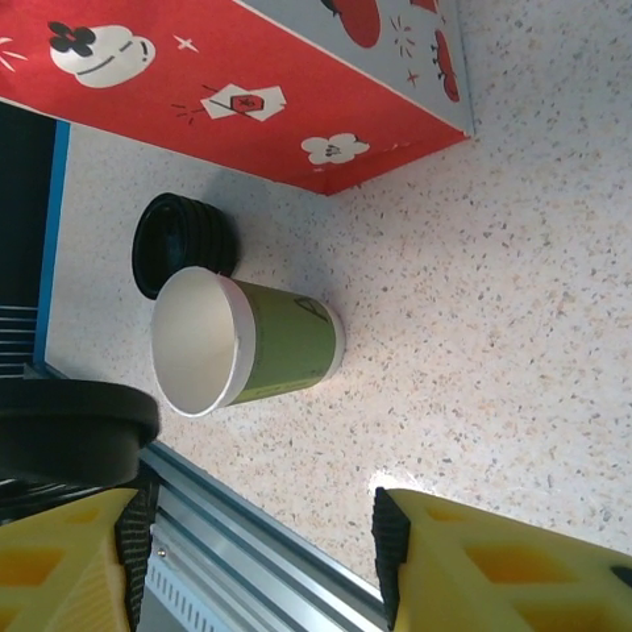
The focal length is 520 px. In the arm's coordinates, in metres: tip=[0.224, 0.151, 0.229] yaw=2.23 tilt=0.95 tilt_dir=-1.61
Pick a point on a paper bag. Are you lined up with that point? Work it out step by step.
Paper bag: pixel (224, 92)
Spot straight below the gripper: (602, 420)
Error right in the image ≈ -0.103 m
Error up in the image ≈ 0.151 m
Image right, in the arm's axes = (cos(yaw), sin(yaw)) = (cos(2.23), sin(2.23)) = (-0.612, 0.790)
Image up, in the arm's axes = (-sin(yaw), cos(yaw)) = (-0.790, -0.612)
Move = error right * image right + error up * image up = -0.103 * (-0.612, 0.790) + 0.151 * (-0.790, -0.612) = (-0.056, -0.174) m
New position = tip + move = (0.224, 0.151) + (-0.056, -0.174) = (0.168, -0.023) m
Distance to move = sqrt((-0.056)^2 + (-0.174)^2) = 0.183 m
Lined up (within 0.02 m)? 0.183 >= 0.02, so no
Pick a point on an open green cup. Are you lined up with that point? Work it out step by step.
Open green cup: pixel (270, 345)
Spot straight below the gripper: (602, 420)
Error right in the image ≈ -0.142 m
Error up in the image ≈ 0.039 m
Image right, in the arm's axes = (cos(yaw), sin(yaw)) = (cos(2.23), sin(2.23)) = (-0.612, 0.790)
Image up, in the arm's axes = (-sin(yaw), cos(yaw)) = (-0.790, -0.612)
Move = error right * image right + error up * image up = -0.142 * (-0.612, 0.790) + 0.039 * (-0.790, -0.612) = (0.056, -0.136) m
New position = tip + move = (0.224, 0.151) + (0.056, -0.136) = (0.280, 0.015) m
Distance to move = sqrt(0.056^2 + (-0.136)^2) = 0.147 m
Lined up (within 0.02 m)? 0.147 >= 0.02, so no
